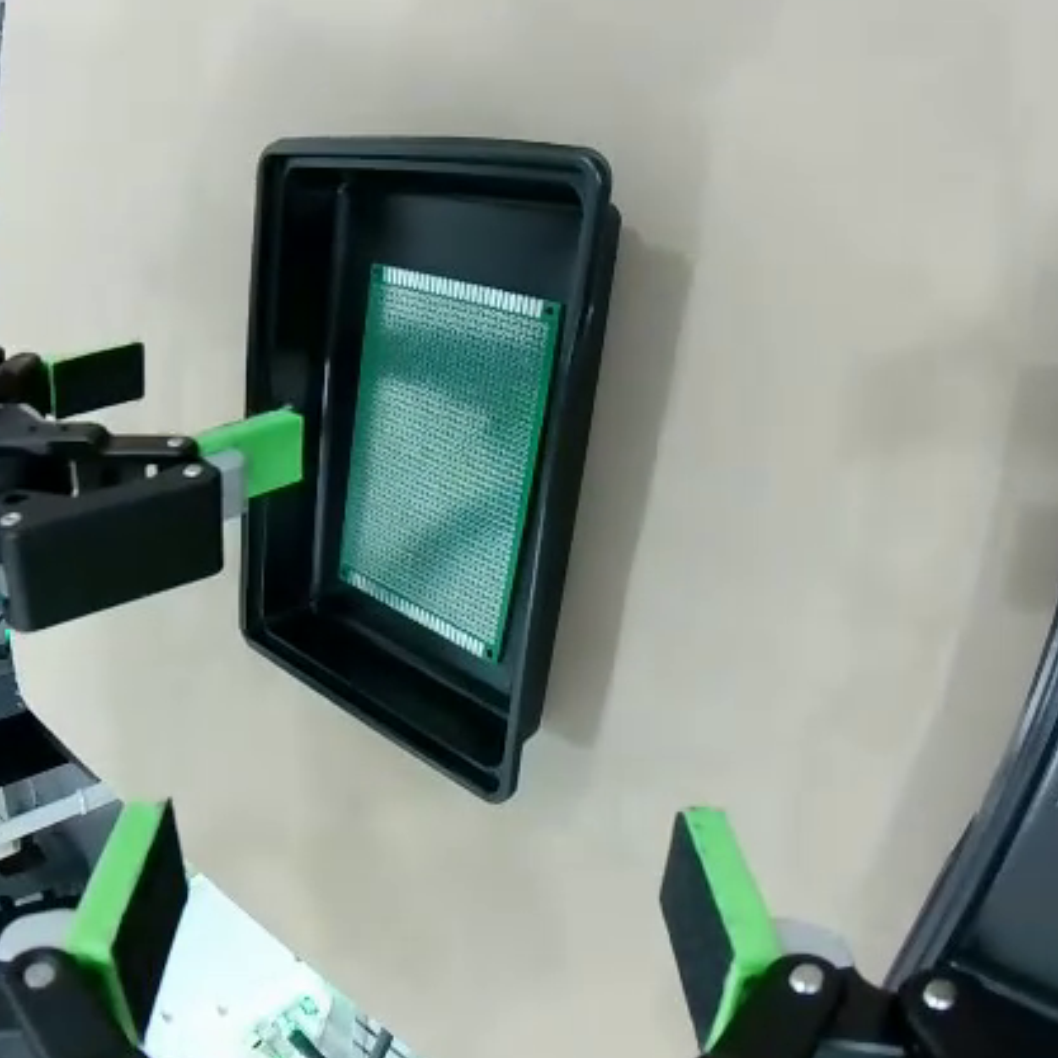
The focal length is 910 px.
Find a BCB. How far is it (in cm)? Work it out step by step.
Location: (447, 463)
Edge pixels: (411, 620), (469, 282)
Apparent size = sqrt((469 - 411)**2 + (620 - 282)**2) = 343 px
Real size ~ 12.1 cm
Distance from the camera = focal length * real size / apparent size = 910 * 12.1 / 343 = 32.1 cm
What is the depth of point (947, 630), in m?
0.199
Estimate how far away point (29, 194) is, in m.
0.481
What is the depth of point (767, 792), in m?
0.243
